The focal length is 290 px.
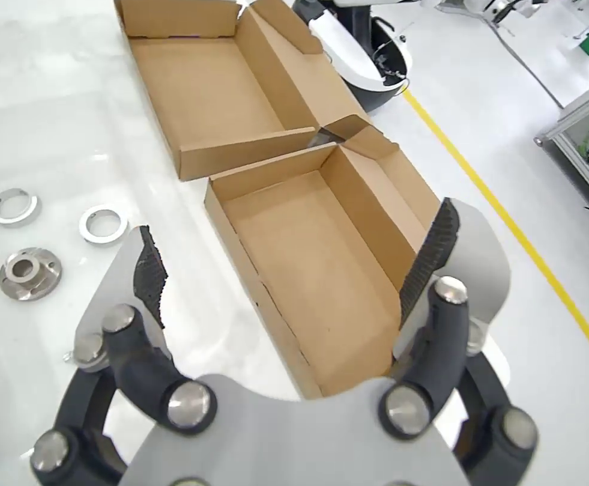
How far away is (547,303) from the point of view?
164.5cm

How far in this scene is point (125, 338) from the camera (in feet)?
0.252

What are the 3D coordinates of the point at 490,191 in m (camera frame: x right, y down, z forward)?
(1.316, -0.343, 1.861)

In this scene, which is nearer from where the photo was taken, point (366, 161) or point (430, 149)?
point (366, 161)

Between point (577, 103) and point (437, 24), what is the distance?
150.2 centimetres

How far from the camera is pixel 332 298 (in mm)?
413

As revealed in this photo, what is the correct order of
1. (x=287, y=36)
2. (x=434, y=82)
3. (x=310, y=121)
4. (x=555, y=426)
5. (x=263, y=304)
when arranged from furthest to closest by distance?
(x=434, y=82), (x=555, y=426), (x=287, y=36), (x=310, y=121), (x=263, y=304)

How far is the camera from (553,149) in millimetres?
2359

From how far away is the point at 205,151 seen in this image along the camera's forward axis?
364mm

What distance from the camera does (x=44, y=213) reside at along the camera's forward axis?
1.087 ft

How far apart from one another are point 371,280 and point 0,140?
52.7 centimetres

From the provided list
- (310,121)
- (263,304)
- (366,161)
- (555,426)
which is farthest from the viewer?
(555,426)

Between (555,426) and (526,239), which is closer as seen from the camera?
(555,426)

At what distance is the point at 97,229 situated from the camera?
0.345 m

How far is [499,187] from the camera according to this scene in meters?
1.905

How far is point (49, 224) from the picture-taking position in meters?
0.329

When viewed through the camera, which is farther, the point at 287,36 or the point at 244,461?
the point at 287,36

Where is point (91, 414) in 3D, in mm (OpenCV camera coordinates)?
(-52, 44, 78)

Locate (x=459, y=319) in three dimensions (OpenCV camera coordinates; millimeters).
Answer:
(42, 20, 75)

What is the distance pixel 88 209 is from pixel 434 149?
1976mm

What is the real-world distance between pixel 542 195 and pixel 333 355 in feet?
8.268

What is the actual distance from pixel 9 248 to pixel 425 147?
1998mm

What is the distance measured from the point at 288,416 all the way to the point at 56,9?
27.33 inches
